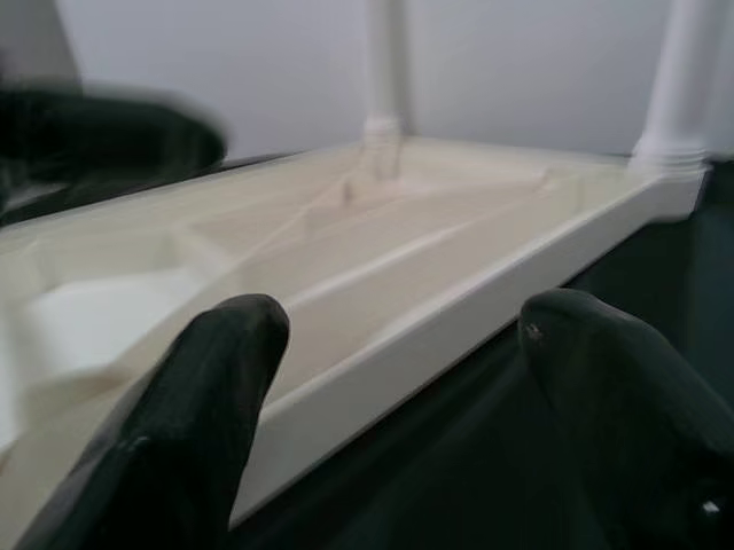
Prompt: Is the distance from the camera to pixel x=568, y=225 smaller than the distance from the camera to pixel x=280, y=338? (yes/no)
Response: no

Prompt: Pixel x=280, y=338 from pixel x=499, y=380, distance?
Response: 0.127 m

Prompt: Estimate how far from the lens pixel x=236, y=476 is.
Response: 0.071 m

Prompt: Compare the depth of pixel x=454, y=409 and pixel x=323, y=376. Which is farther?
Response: pixel x=454, y=409

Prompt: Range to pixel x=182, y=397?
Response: 0.061 m

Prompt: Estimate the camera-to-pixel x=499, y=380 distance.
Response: 0.196 m

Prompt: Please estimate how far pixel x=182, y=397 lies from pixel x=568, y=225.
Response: 0.238 m

